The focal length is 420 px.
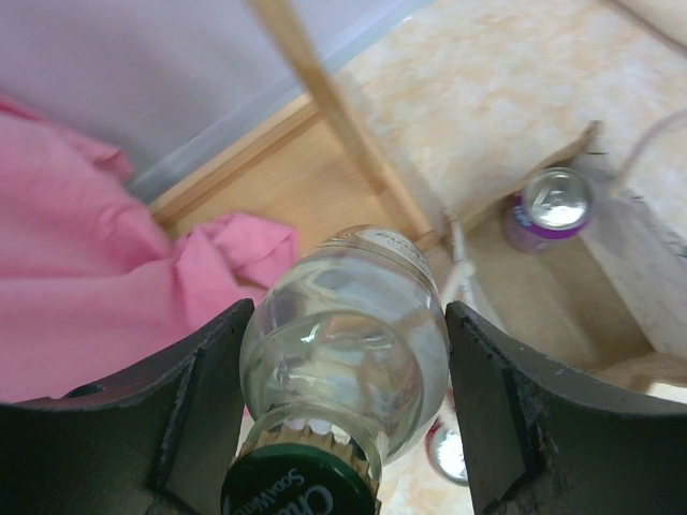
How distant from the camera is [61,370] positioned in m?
0.31

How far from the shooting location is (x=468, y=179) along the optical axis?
19.10 inches

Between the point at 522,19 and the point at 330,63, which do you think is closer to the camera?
the point at 522,19

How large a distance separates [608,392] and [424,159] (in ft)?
1.49

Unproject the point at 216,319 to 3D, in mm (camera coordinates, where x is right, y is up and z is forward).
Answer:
(-40, -18, 125)

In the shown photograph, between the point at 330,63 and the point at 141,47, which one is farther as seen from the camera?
the point at 330,63

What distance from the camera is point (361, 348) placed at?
0.10 meters

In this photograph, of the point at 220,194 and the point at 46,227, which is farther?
the point at 220,194

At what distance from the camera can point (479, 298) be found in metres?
0.46

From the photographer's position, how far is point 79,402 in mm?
63

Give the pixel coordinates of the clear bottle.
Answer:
(344, 348)

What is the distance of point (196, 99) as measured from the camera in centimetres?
51.6

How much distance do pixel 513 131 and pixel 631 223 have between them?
0.19 meters

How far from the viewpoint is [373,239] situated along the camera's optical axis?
0.504 feet

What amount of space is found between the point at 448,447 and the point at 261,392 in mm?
293

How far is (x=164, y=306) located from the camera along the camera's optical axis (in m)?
0.45

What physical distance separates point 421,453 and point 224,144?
0.47m

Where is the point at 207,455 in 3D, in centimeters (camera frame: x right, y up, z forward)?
(-3.3, -4.6, 9.6)
